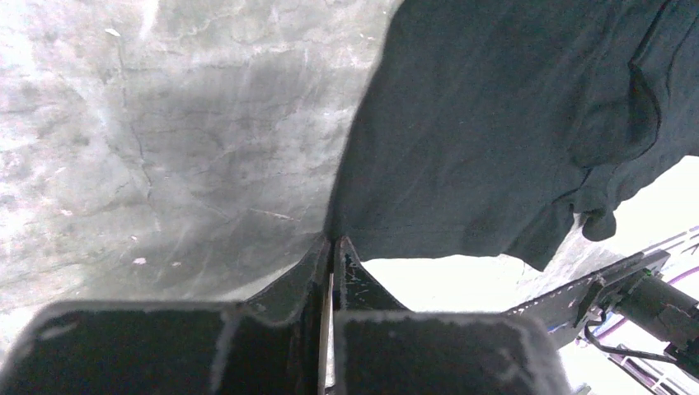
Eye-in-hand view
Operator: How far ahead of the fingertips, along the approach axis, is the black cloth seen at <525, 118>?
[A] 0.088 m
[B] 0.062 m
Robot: [B] 0.062 m
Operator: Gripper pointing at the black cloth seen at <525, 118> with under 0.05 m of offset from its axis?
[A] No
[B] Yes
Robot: [A] No
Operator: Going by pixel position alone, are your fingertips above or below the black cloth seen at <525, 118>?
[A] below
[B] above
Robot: [A] below
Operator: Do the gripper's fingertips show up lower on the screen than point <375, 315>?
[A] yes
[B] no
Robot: [B] no
